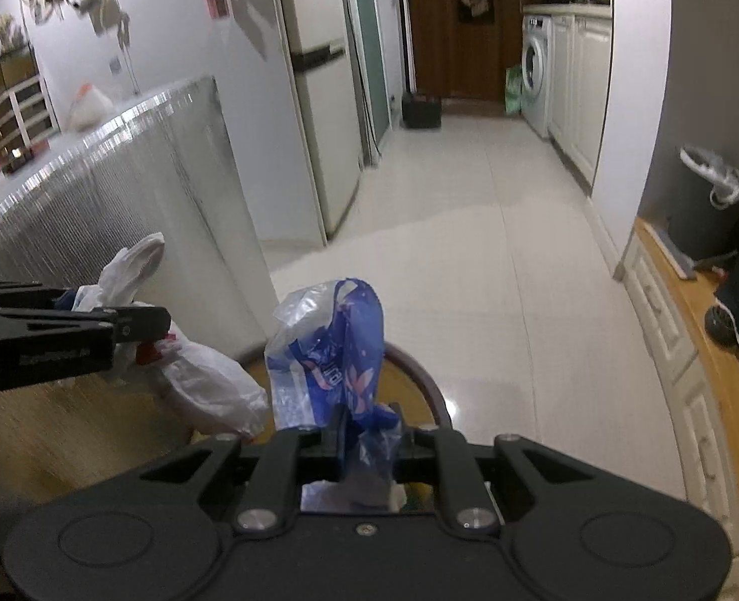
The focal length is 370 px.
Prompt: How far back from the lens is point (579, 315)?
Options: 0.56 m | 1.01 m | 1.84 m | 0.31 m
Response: 1.01 m

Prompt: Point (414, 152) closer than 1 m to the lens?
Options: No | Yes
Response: No

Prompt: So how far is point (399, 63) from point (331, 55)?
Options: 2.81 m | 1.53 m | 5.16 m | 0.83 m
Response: 1.53 m

